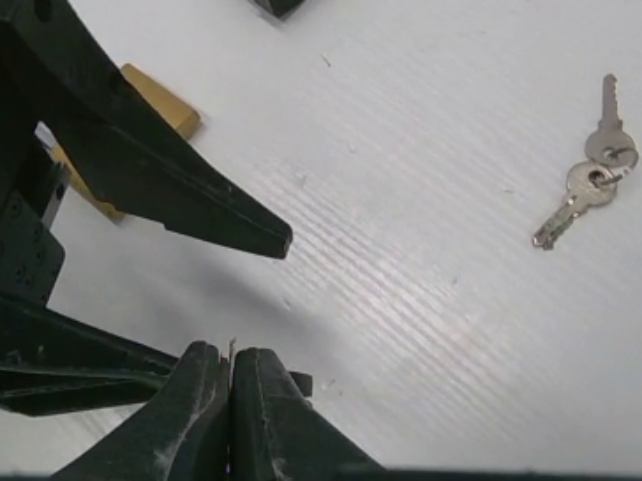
Which of these is closer to the viewer: point (71, 201) or point (212, 388)?
Point (212, 388) is the nearer one.
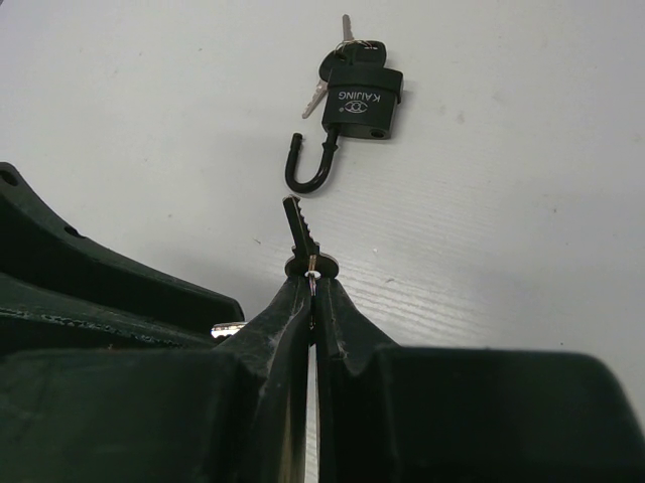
Which of these is closer to the viewer: point (615, 393) or point (437, 70)?
Point (615, 393) is the nearer one.
